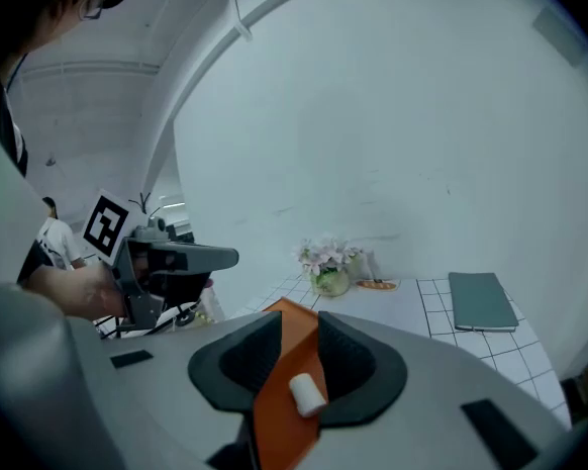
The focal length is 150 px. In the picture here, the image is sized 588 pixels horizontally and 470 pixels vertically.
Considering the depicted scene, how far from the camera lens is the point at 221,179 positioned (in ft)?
2.56

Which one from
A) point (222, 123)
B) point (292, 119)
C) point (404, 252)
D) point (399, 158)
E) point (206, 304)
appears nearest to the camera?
point (399, 158)

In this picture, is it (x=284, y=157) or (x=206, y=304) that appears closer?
(x=284, y=157)

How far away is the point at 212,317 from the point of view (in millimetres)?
1723

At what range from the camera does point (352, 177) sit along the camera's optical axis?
43.7 cm

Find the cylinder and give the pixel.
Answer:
[305,394]

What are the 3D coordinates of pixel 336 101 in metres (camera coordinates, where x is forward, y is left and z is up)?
(0.385, -0.132, 0.426)

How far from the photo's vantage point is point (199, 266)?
0.16 m

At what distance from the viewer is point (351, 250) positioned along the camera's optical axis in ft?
1.38

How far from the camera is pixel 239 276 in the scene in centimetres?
92.8

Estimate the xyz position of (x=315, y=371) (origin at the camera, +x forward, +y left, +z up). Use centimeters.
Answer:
(22.6, -3.8, -25.5)

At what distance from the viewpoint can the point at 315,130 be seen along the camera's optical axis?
17.79 inches

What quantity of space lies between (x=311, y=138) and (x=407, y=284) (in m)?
0.56

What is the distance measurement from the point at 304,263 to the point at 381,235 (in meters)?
0.25

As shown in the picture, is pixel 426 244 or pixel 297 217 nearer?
pixel 426 244

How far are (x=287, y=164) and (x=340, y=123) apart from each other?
23.5 cm

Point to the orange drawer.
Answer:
(284, 425)

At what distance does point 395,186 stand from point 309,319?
16.33 inches

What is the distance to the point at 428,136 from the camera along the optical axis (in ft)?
0.93
